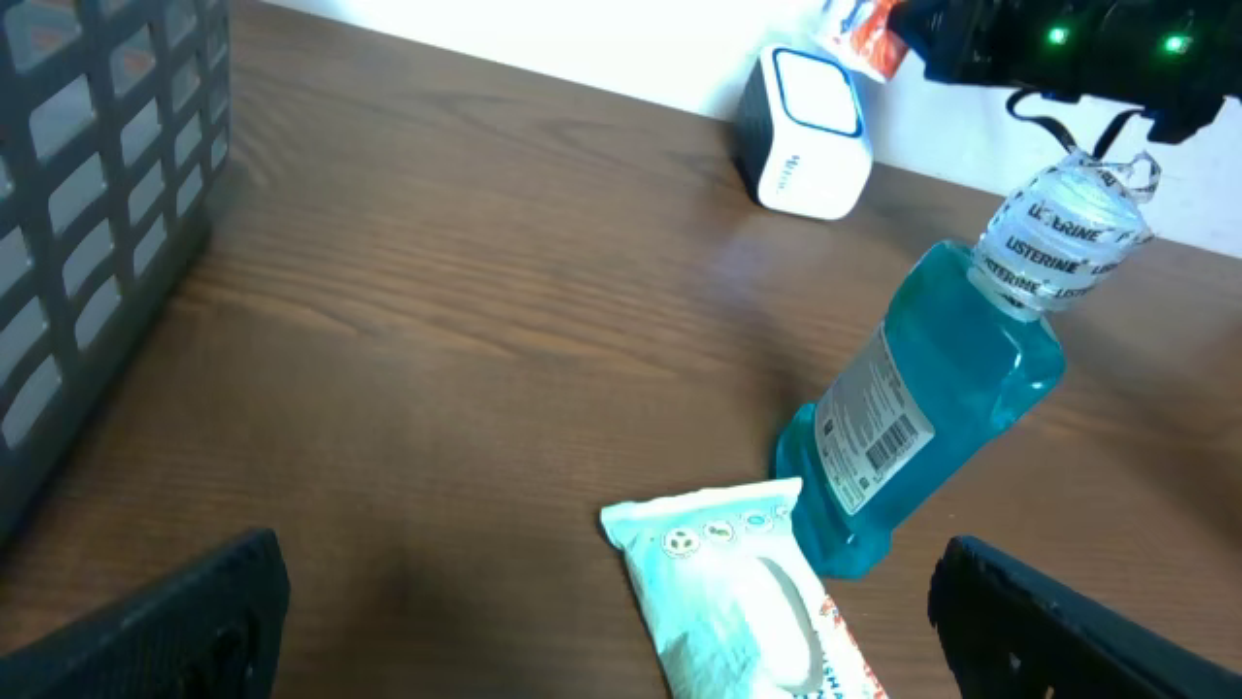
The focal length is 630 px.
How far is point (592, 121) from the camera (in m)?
0.509
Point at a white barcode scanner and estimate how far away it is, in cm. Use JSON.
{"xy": [804, 144], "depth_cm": 45.6}
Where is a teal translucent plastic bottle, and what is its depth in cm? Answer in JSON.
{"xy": [963, 360], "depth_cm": 20.9}
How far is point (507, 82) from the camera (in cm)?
51.1
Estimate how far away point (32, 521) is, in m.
0.196
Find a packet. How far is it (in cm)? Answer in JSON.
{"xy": [751, 639], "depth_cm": 20.4}
